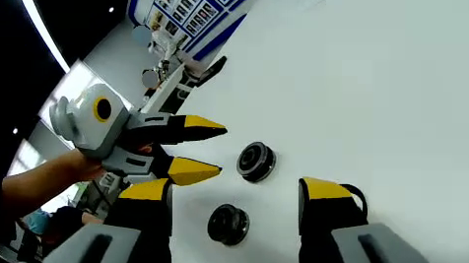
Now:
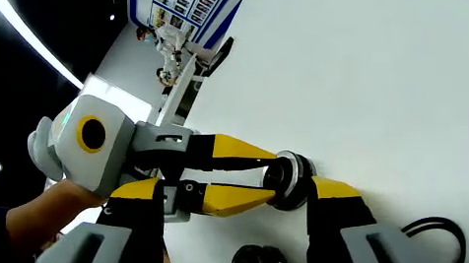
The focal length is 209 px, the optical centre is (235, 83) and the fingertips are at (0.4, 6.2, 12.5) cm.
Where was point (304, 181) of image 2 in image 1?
[265, 166]
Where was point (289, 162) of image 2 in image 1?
[259, 149]
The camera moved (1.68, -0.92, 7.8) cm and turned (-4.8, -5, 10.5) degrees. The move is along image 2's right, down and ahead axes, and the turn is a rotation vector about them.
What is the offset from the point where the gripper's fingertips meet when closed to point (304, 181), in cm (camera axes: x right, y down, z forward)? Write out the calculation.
Match in image 1: (265, 166)
Lens distortion: too large to triangulate
Depth ≈ 11.9 cm
Right of the camera ≈ 4.5 cm
Down from the camera ≈ 6.3 cm
From the fingertips = (right, down, depth) − fingertips = (4.5, 6.3, 11.9) − (0.4, 6.2, 12.5) = (4.1, 0.1, -0.6) cm
Between the fingers? maybe
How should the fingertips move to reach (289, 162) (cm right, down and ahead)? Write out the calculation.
Match in image 1: (259, 149)
Lens distortion: small
Without the rotation = (259, 149) rotated by (4.8, 5, -10.5) degrees = (287, 124)
Disparity in y = 124 − 162 = -38 px
Pixels from centre = 124 − 83 = 41 px
Depth = (focal length × move down − pixels from centre × move ahead) / disparity = (209 × (-0.92) − 41 × 7.8) / (-38) = (-192.28 − 319.8) / (-38) = -512.08 / (-38) = 13.5 cm
Right of the camera ≈ 3.7 cm
Down from the camera ≈ 5.5 cm
From the fingertips = (right, down, depth) − fingertips = (3.7, 5.5, 13.5) − (0.4, 6.2, 12.5) = (3.3, -0.7, 1.0) cm
Between the fingers? maybe
